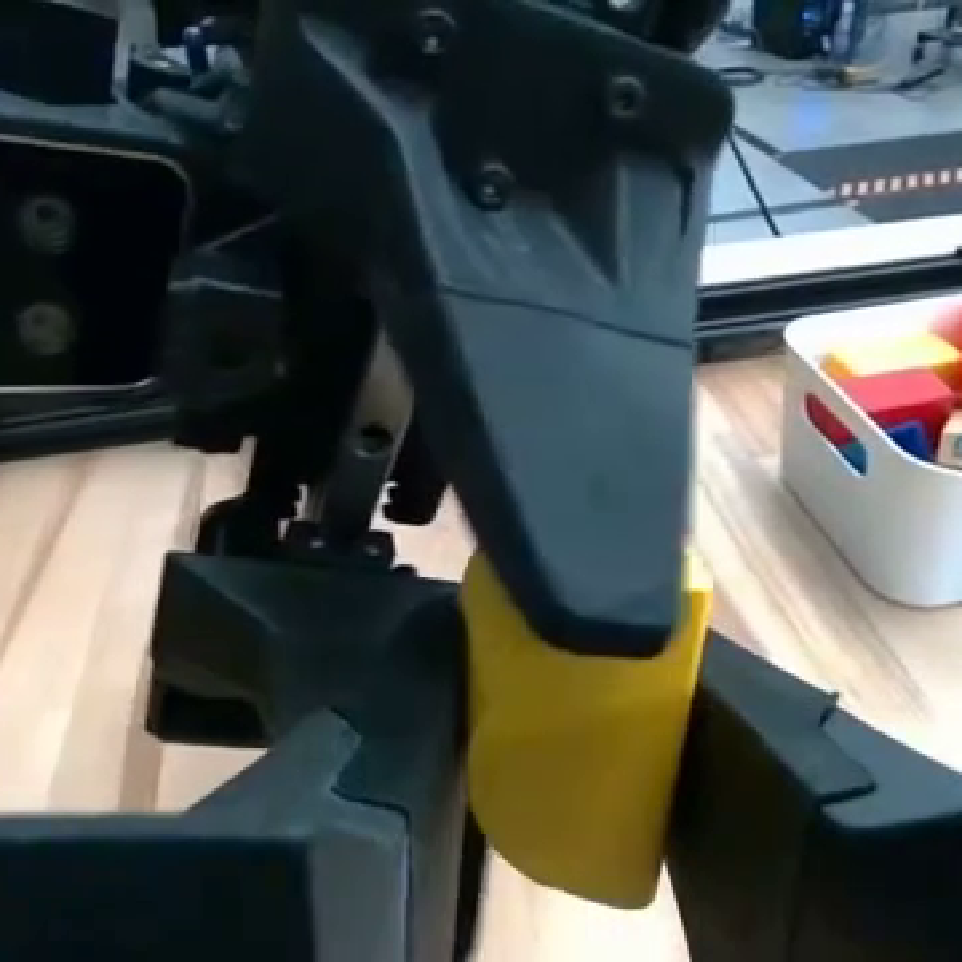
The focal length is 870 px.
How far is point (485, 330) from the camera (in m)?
0.081
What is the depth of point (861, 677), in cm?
35.8
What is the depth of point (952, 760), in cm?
32.5
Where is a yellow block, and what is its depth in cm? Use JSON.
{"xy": [578, 722], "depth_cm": 8.1}
